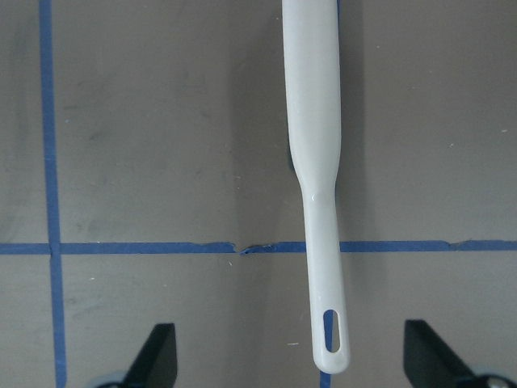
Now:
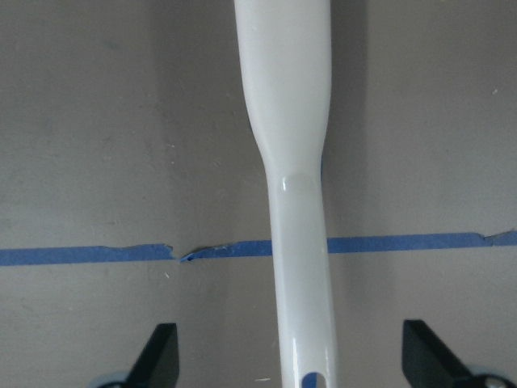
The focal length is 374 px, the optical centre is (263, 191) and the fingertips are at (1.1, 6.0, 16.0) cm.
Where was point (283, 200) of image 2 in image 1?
[313, 209]
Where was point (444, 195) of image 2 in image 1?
[419, 213]
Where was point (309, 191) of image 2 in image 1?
[329, 207]
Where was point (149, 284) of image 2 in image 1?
[218, 270]
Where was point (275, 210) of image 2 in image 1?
[308, 218]
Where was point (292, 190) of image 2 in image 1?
[318, 204]
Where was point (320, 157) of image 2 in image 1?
[334, 186]
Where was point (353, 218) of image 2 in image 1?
[357, 228]
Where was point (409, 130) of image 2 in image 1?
[394, 169]
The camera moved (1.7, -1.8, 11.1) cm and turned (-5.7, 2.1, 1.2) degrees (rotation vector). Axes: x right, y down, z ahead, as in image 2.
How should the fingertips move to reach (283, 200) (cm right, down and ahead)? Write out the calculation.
In image 1: (313, 209)
Lens distortion: small
Without the rotation = (313, 209) rotated by (5.7, -2.1, -1.2) degrees = (299, 171)
Disparity in y = 171 - 200 = -29 px
Pixels from centre = 171 - 191 = -20 px
Depth = (focal length * move down - pixels from centre * move ahead) / disparity = (374 * (-1.8) - (-20) * 11.1) / (-29) = (-673.2 - (-222)) / (-29) = -451.2 / (-29) = 15.6 cm
Right of the camera = (x - centre x) * depth / focal length = (283 - 263) * 15.6 / 374 = 0.8 cm
Down from the camera = (y - centre y) * depth / focal length = (200 - 191) * 15.6 / 374 = 0.4 cm
From the fingertips = (right, down, depth) - fingertips = (0.8, 0.4, 15.6) - (1.1, 6.0, 16.0) = (-0.3, -5.6, -0.4) cm
Between the fingers? no
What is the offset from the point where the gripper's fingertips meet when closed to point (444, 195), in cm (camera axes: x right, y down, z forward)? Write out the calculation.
In image 1: (419, 213)
Lens distortion: small
Without the rotation = (419, 213) rotated by (5.7, -2.1, -1.2) degrees = (403, 173)
Disparity in x = 403 - 444 = -41 px
Pixels from centre = 403 - 263 = 140 px
Depth = (focal length * move right - pixels from centre * move ahead) / disparity = (374 * 1.7 - 140 * 11.1) / (-41) = (635.8 - 1554) / (-41) = -918.2 / (-41) = 22.4 cm
Right of the camera = (x - centre x) * depth / focal length = (444 - 263) * 22.4 / 374 = 10.8 cm
Down from the camera = (y - centre y) * depth / focal length = (195 - 191) * 22.4 / 374 = 0.2 cm
From the fingertips = (right, down, depth) - fingertips = (10.8, 0.2, 22.4) - (1.1, 6.0, 16.0) = (9.7, -5.8, 6.4) cm
Between the fingers? no
